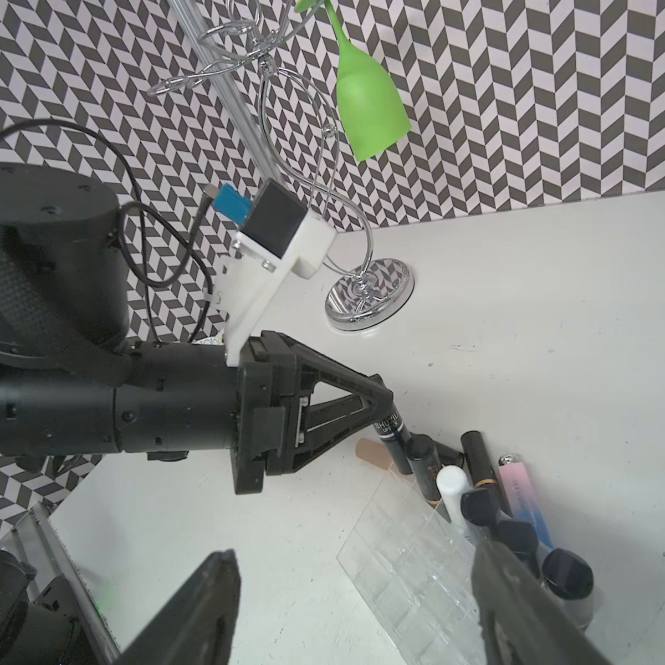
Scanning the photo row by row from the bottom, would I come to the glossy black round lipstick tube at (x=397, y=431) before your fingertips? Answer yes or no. No.
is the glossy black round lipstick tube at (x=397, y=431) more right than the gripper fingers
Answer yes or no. yes
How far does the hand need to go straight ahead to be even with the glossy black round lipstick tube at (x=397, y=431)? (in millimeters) Around 157 mm to go.
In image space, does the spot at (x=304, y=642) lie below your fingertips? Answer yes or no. Yes.
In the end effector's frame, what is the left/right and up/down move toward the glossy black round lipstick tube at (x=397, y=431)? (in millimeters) You'd move 45 mm to the right and 86 mm down.
